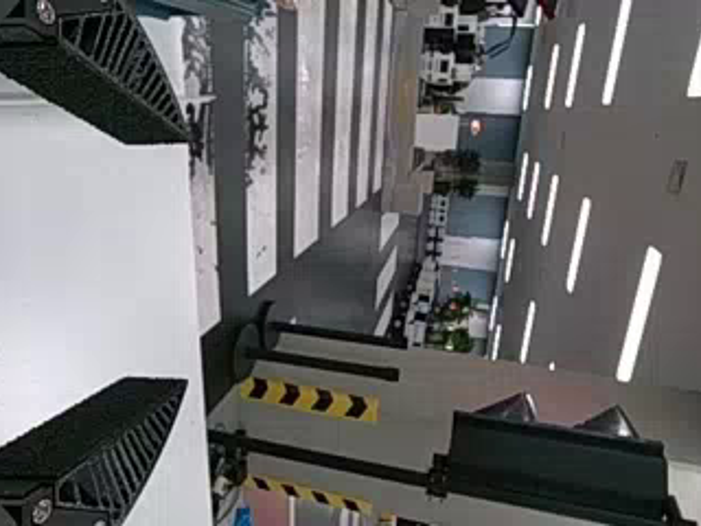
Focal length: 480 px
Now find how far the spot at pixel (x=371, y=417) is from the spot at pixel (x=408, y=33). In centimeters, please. I'd say 593.1 cm.
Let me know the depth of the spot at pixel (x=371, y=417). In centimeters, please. Its depth is about 251.3 cm.
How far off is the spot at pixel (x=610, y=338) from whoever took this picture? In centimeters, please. Estimated at 459.1 cm.
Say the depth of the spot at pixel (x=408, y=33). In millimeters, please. 6742 mm from the camera.
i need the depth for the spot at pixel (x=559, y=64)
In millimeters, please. 8893 mm from the camera.
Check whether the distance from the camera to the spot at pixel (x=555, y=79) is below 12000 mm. yes
